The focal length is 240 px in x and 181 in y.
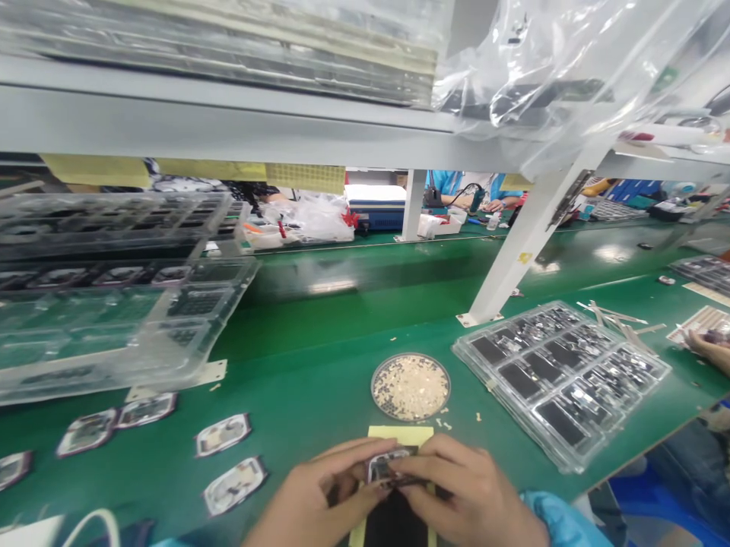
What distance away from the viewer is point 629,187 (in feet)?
11.560

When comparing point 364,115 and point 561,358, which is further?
point 561,358

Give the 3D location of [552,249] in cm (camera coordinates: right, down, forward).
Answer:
(102.9, -17.6, 110.5)

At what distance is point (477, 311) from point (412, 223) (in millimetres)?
422

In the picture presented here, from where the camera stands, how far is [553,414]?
0.266 meters

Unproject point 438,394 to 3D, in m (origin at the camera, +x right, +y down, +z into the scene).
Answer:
(0.107, 0.235, 0.332)

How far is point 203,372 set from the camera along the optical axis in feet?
1.361

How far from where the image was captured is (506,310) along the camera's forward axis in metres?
0.473

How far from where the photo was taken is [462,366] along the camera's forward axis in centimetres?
36.6

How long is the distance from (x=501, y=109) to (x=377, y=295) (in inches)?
21.11

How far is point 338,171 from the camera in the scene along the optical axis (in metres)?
0.578

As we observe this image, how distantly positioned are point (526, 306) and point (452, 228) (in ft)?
1.530

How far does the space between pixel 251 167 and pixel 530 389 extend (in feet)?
2.435

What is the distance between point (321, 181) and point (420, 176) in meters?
0.249

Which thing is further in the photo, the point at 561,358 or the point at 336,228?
the point at 336,228

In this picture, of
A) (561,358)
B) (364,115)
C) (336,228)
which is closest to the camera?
(364,115)

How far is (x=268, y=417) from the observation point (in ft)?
1.153

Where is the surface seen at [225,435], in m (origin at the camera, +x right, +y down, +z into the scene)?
(-0.161, 0.260, 0.337)

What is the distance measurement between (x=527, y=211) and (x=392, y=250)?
57.8 centimetres

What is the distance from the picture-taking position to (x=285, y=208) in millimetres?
803

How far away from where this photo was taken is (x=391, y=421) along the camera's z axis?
0.319 meters

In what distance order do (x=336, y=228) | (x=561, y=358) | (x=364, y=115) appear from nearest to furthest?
(x=364, y=115) < (x=561, y=358) < (x=336, y=228)
